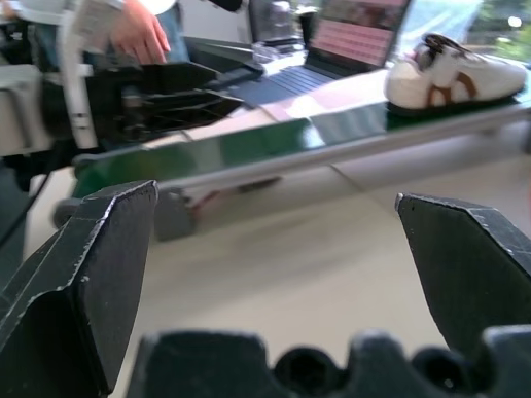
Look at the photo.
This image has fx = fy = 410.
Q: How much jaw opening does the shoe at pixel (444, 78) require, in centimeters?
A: Around 7.5cm across.
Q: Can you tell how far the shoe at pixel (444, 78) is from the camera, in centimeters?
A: Depth: 43.0cm.
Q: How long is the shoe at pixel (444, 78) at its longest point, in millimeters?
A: That's around 155mm.
